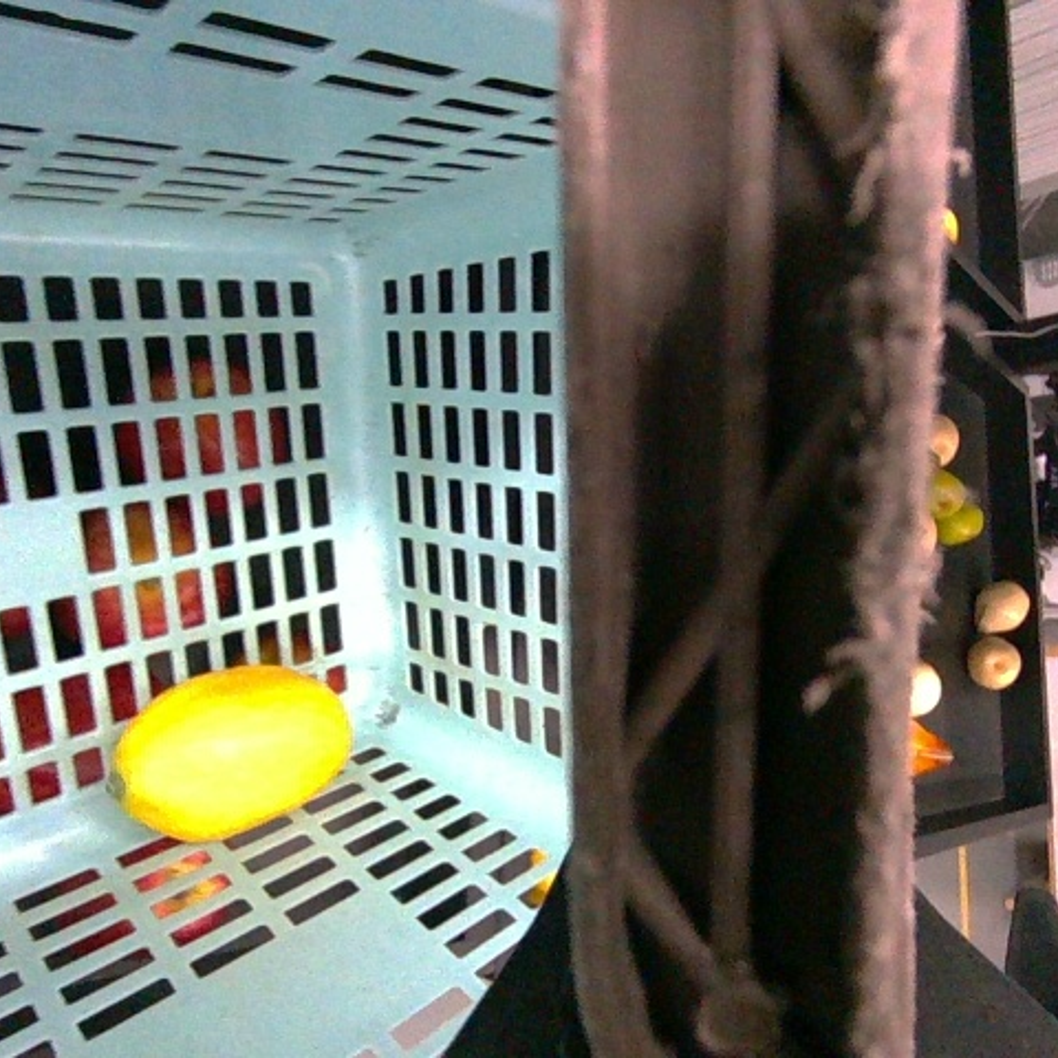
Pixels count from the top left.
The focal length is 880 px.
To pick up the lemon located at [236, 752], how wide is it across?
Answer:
Around 5.5 cm, I'd say.
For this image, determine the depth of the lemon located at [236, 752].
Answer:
I'd estimate 29.8 cm.
